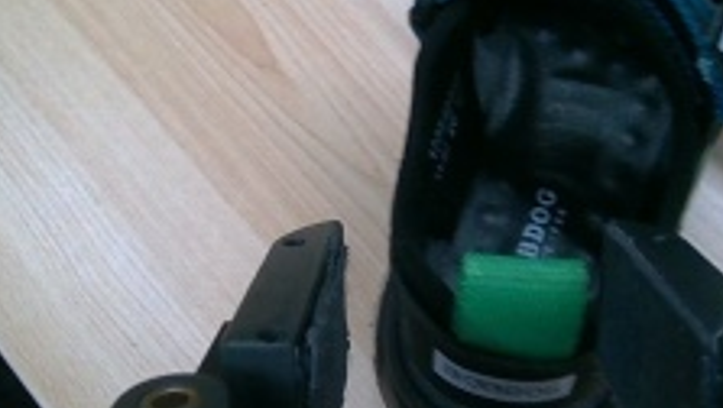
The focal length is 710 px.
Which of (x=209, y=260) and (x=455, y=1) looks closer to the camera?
(x=455, y=1)

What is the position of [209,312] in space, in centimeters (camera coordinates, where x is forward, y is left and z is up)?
(21.4, 4.5, -3.3)

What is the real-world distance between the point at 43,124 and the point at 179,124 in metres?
0.046

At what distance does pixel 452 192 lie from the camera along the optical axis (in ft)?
0.499

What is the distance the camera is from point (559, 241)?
0.147 metres

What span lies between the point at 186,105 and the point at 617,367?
6.95 inches

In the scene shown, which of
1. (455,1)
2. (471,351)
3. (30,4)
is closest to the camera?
(471,351)

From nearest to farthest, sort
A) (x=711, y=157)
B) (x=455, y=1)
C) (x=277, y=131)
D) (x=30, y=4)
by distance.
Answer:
(x=455, y=1), (x=711, y=157), (x=277, y=131), (x=30, y=4)

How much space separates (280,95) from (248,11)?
0.033 m

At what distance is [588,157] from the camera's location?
0.144m

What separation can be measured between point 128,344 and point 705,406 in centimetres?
18.2

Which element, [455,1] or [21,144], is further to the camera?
[21,144]

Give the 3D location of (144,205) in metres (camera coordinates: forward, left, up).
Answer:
(0.226, 0.067, -0.001)

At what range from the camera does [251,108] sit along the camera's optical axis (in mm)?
228

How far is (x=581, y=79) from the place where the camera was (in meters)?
0.142

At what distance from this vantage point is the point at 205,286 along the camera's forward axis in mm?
216

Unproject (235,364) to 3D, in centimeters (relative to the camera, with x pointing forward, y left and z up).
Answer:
(7.3, 1.3, -1.6)

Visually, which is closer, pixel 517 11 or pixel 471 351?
pixel 471 351

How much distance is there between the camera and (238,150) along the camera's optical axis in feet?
0.739

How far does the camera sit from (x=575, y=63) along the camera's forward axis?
14.2cm

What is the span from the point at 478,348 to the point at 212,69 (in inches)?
6.04

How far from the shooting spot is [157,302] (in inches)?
8.56
